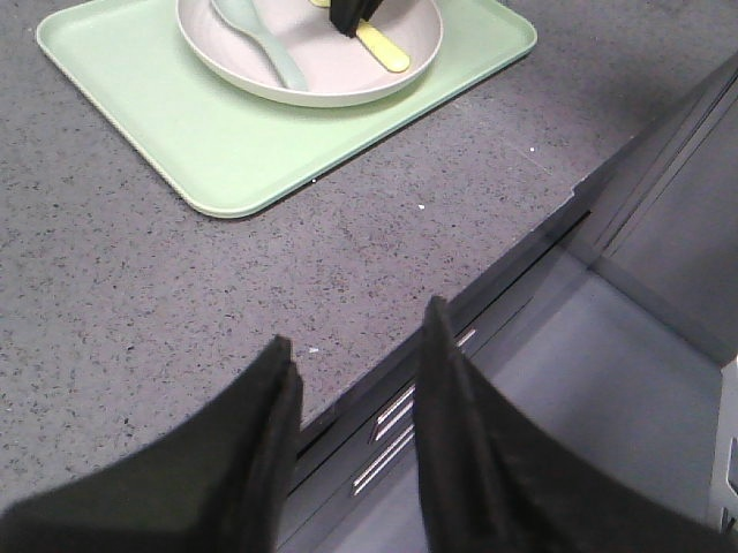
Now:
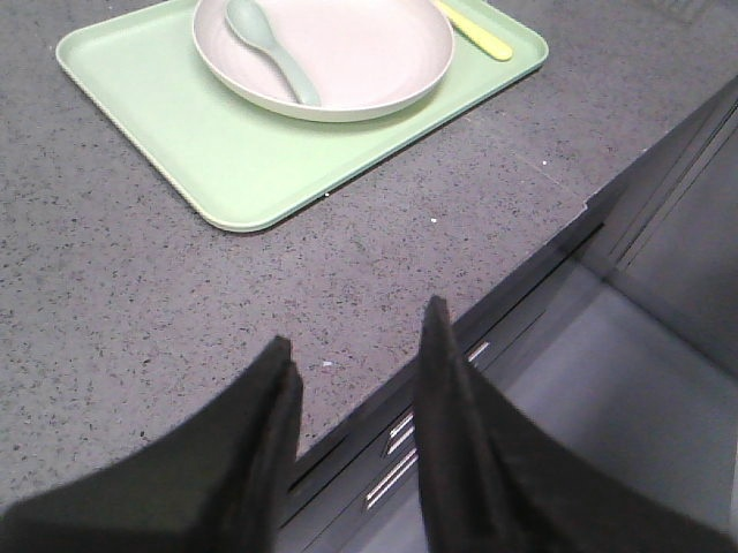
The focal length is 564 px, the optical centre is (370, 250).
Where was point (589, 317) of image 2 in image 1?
[575, 305]
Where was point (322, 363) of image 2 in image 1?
[308, 349]
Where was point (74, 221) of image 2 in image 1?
[56, 207]
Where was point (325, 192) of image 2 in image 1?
[312, 179]
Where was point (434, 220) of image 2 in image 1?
[421, 207]
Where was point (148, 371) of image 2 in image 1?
[132, 358]
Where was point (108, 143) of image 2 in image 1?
[91, 127]
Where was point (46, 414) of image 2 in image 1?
[28, 401]
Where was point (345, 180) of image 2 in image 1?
[332, 166]
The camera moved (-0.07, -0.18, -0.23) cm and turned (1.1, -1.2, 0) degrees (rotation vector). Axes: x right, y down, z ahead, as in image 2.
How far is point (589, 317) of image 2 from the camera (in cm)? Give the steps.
Same point in image 1: (575, 305)
Lens distortion: small
Without the rotation = (575, 305) rotated by (-1.1, 1.2, 0) degrees = (589, 316)
Disparity in y = 316 - 317 = -1 px, too small to triangulate
Depth by eye: about 126.7 cm
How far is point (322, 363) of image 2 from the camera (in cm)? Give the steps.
Same point in image 1: (308, 349)
Lens distortion: small
Without the rotation = (308, 349) rotated by (-1.1, 1.2, 0) degrees = (320, 360)
Disparity in y = 360 - 363 = -3 px, too small to triangulate
Depth by eye: about 33.5 cm
